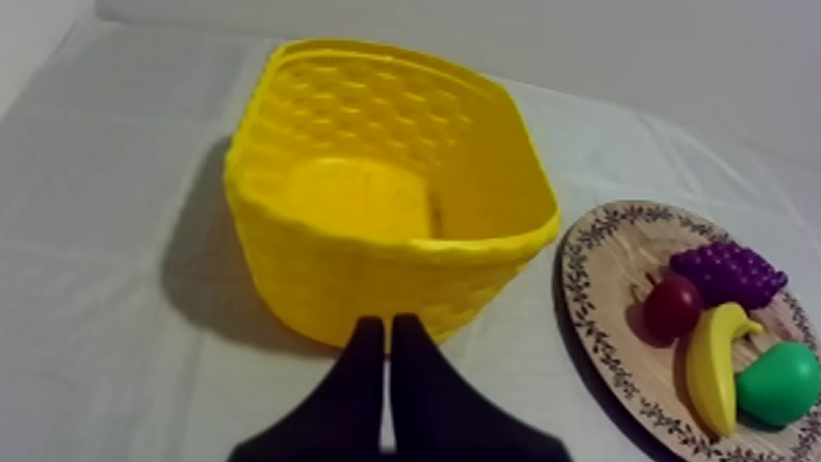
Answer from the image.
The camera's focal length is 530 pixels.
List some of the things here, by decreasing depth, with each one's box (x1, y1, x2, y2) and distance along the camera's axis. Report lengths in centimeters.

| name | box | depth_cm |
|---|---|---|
| yellow plastic basket | [224, 40, 558, 346] | 46.5 |
| purple toy grape bunch | [670, 242, 788, 309] | 40.7 |
| red toy apple | [644, 275, 703, 342] | 36.9 |
| yellow toy banana | [686, 302, 763, 436] | 33.0 |

